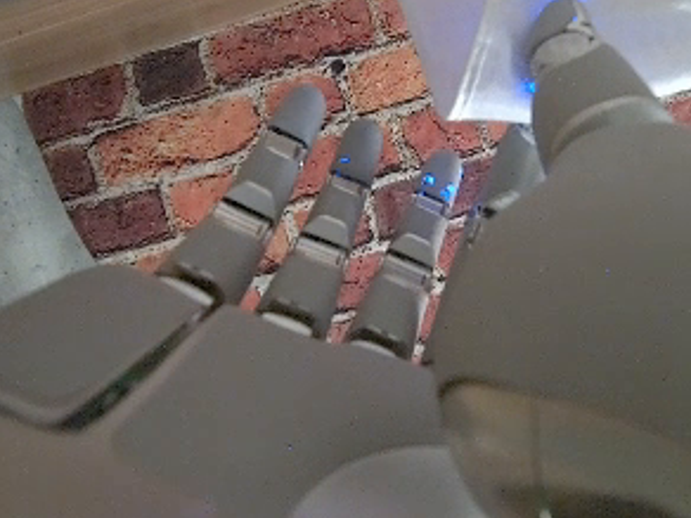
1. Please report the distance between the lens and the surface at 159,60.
Around 62.9 centimeters.
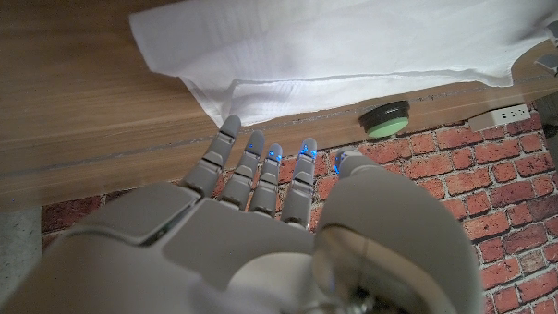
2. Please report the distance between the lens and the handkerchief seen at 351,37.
Around 16.2 centimeters.
